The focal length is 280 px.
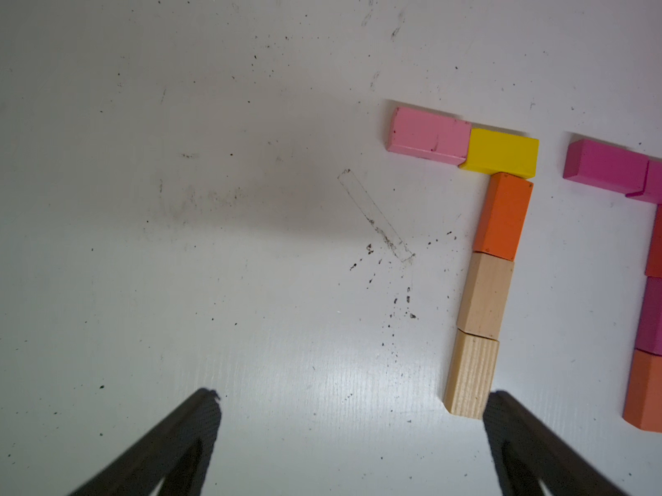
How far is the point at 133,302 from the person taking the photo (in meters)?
0.221

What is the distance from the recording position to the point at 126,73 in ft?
0.710

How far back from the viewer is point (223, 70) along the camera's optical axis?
0.216m

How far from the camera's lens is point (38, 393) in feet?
0.735

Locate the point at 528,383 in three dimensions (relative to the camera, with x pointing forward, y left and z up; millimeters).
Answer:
(223, -169, -108)

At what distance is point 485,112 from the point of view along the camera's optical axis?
8.52 inches

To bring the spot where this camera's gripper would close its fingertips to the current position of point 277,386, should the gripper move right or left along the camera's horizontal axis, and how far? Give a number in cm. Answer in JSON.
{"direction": "left", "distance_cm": 4.9}

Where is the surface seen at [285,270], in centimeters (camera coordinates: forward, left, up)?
(21.9, 3.4, -1.7)

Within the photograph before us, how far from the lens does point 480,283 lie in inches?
8.15

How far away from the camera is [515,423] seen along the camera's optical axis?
0.074 metres

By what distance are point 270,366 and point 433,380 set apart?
132 millimetres

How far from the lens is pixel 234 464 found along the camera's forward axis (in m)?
0.223

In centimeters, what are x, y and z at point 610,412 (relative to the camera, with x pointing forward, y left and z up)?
(22.5, -24.7, -13.6)

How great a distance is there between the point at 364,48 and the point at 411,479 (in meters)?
0.328

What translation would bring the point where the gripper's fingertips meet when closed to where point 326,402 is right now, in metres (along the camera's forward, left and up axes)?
(0.127, 0.011, -0.065)

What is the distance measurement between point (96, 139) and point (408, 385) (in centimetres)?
29.5

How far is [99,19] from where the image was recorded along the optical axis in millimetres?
215

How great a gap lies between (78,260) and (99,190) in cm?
5.1

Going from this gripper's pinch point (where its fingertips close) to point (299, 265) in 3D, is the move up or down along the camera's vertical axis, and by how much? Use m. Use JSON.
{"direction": "up", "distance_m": 0.037}

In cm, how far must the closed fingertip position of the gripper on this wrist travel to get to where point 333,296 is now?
12.6

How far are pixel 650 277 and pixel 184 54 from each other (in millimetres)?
420

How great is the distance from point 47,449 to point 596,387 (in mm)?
442
